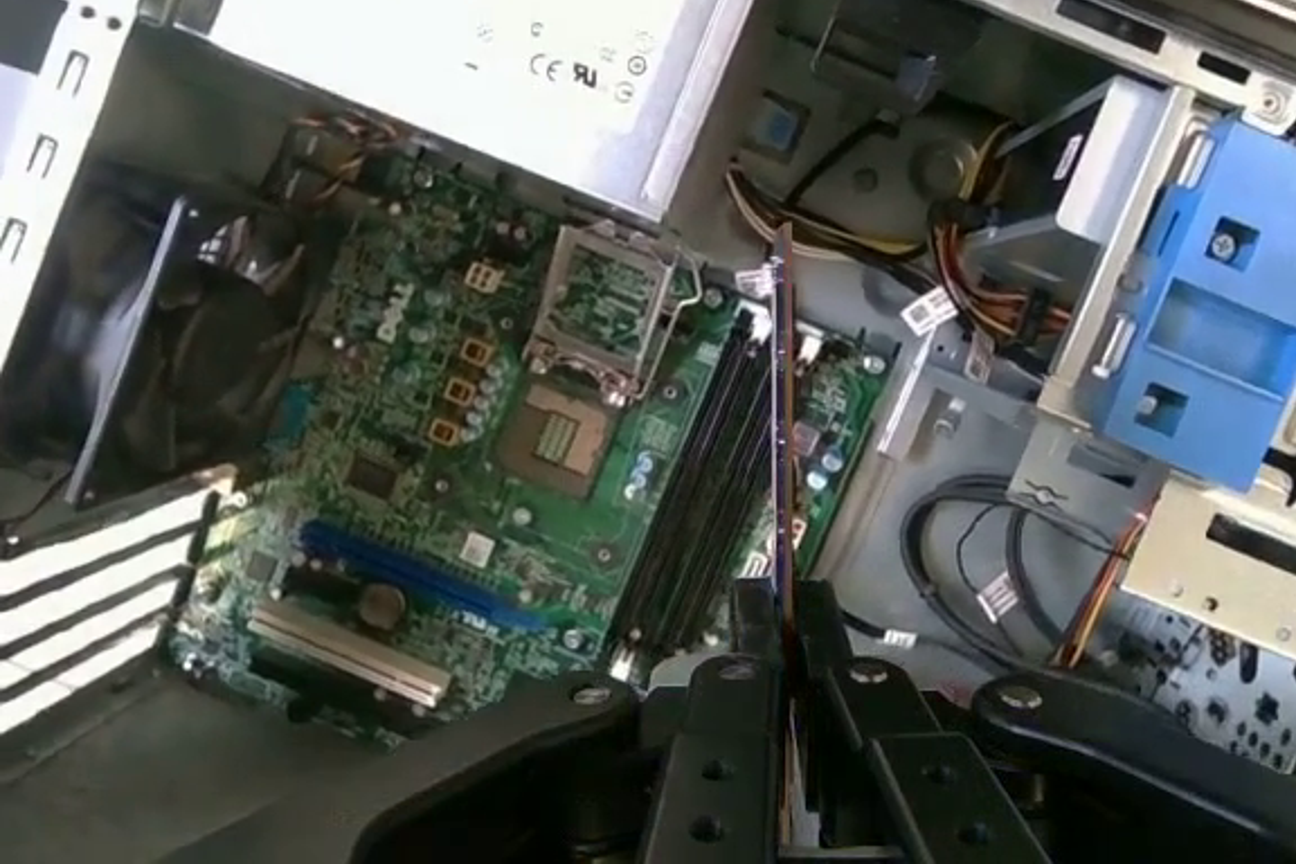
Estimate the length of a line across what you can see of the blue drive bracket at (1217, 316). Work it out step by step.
True size ~ 8.0 cm
Opposite edges: (1157, 456), (1291, 145)
Size in pixels = sqrt((1291 - 1157)**2 + (456 - 145)**2) = 339 px
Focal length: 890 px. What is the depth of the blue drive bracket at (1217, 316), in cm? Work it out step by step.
Distance = focal length * true size / size in pixels = 890 * 8.0 / 339 = 21.0 cm
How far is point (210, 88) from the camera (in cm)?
26.0
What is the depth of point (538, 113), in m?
0.227
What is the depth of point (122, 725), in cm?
34.7
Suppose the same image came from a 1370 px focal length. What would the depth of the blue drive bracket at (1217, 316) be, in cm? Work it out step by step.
Distance = focal length * true size / size in pixels = 1370 * 8.0 / 339 = 32.3 cm
